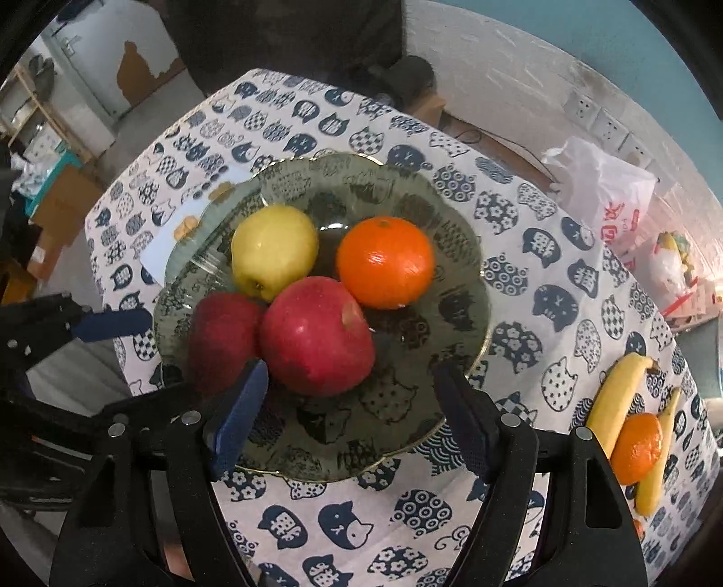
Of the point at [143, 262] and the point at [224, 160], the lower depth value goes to the point at [143, 262].
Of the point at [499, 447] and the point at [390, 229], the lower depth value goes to the point at [499, 447].
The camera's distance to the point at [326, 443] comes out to 18 cm.
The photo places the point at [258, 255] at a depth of 18 cm.
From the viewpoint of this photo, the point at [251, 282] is 19 cm away.
